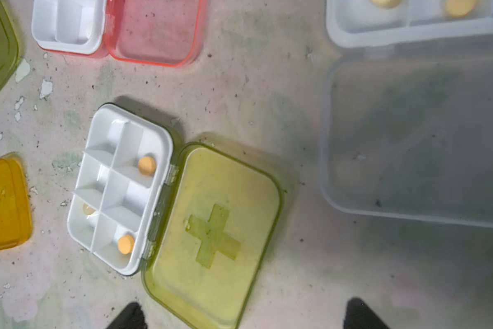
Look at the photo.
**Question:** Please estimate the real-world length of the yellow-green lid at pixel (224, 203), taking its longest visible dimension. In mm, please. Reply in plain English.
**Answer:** Roughly 104 mm at its longest.

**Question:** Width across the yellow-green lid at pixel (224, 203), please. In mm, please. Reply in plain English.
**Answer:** Maybe 68 mm.

